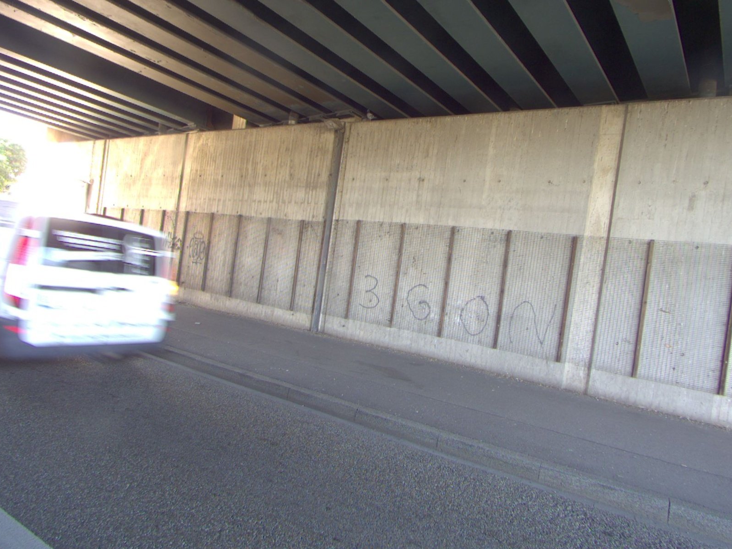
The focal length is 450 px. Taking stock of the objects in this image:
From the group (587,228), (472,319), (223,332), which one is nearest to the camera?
(587,228)

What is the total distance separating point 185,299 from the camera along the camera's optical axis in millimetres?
5763

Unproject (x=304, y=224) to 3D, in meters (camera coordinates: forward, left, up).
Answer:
(10.32, 1.40, 1.09)

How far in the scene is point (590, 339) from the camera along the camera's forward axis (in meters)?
7.09

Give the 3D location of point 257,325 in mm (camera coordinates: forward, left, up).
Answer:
(10185, 2446, -1093)

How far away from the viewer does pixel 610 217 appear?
278 inches

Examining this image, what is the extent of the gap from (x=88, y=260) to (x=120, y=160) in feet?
38.2

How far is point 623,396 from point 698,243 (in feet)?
7.85

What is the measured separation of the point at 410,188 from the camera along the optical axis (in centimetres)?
898

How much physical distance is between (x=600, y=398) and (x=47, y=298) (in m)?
7.32

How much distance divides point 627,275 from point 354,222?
206 inches

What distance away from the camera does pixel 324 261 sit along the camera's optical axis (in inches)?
386

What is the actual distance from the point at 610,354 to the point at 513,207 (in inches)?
110

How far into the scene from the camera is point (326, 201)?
10.1 metres

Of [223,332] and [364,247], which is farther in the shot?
[364,247]

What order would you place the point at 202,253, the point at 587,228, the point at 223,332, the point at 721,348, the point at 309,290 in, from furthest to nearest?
1. the point at 202,253
2. the point at 309,290
3. the point at 223,332
4. the point at 587,228
5. the point at 721,348

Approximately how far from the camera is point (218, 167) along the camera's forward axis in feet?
39.7

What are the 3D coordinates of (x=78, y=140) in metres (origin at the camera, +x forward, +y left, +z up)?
(18.46, 11.49, 5.14)

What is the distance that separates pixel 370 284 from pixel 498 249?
2.69 metres

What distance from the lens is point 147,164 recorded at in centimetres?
1384

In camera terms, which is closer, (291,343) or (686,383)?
(686,383)

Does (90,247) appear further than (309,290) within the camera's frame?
No

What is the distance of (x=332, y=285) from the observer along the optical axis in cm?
980
